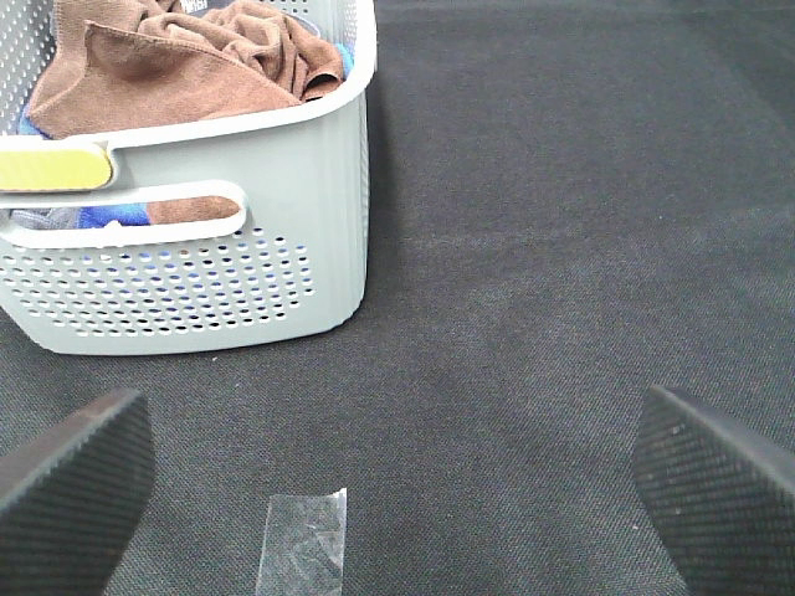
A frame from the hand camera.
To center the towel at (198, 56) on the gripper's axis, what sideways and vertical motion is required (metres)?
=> Left by 0.14 meters, up by 0.06 meters
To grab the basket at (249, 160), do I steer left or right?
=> Left
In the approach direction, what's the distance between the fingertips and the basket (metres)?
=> 0.18 meters
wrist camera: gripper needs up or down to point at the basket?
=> Up
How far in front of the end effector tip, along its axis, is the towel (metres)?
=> 0.38 meters
